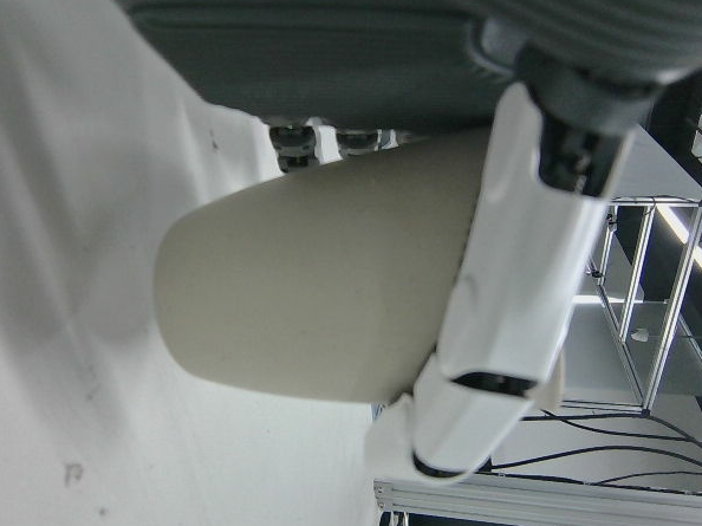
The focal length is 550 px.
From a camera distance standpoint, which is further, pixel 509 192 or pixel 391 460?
pixel 391 460

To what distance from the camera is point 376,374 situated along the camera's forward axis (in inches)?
4.47

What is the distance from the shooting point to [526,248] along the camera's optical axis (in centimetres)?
7.6

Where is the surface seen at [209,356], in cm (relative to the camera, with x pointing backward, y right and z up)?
(-13.7, -3.5, -2.3)

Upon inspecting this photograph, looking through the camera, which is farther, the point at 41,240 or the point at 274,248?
the point at 41,240

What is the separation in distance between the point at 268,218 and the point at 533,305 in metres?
0.07

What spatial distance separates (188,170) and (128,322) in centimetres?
7.9

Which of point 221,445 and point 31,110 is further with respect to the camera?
point 221,445

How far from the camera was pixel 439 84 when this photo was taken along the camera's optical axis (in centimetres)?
8.5

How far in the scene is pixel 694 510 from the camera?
68.2 cm

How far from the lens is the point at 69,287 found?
18.2cm

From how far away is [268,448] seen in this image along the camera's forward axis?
38.6 centimetres

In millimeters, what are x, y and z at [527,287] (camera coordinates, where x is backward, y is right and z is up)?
(-78, 25, -4)

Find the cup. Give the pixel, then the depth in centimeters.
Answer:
(322, 291), 11.4 centimeters

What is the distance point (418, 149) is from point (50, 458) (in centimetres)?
15.7

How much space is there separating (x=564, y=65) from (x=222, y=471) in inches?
11.83

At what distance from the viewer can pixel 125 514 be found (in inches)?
8.74

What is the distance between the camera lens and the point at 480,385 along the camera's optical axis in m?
0.09
